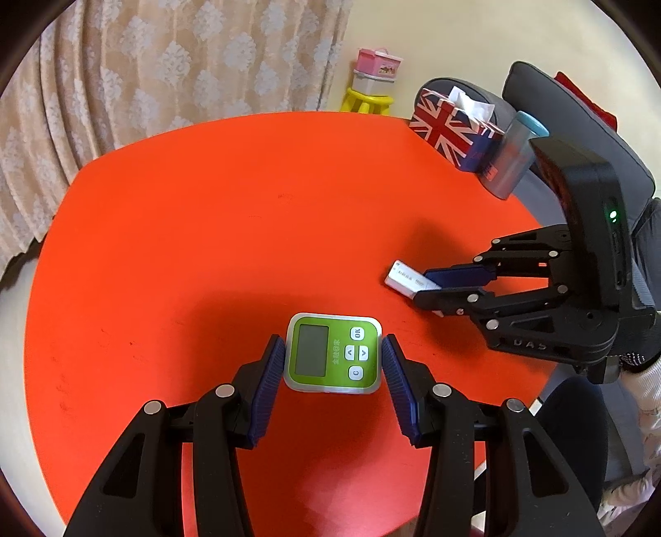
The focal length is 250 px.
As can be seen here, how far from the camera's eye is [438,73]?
3.314 feet

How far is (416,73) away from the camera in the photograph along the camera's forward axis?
108.2 cm

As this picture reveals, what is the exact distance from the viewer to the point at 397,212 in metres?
0.26

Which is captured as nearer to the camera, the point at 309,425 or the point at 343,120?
the point at 309,425

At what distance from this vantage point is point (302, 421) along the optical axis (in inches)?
5.33

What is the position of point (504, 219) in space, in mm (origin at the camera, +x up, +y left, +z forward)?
(93, -264, 320)

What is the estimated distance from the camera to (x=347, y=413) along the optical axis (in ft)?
0.47

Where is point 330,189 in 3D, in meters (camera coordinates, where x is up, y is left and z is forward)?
(0.097, 0.003, 0.262)

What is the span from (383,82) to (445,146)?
1.16 meters

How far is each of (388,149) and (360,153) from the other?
0.201ft

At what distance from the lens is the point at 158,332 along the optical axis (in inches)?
5.66

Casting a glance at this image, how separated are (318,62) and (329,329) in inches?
52.46

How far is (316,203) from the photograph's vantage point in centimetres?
24.4

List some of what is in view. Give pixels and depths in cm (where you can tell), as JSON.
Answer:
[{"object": "beige curtain", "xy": [165, 70]}, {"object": "yellow stool", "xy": [367, 103], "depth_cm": 122.0}, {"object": "Union Jack tissue box", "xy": [448, 132], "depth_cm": 36.0}, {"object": "timer", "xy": [333, 358], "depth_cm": 11.8}, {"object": "pink box", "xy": [377, 66], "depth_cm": 99.2}, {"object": "flat orange-red table", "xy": [186, 248], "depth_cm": 18.6}]

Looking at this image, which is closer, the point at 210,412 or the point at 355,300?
the point at 210,412

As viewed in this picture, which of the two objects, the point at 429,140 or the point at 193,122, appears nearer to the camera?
the point at 429,140

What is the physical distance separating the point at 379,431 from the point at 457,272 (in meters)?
0.13

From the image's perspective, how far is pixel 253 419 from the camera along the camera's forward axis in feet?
0.23
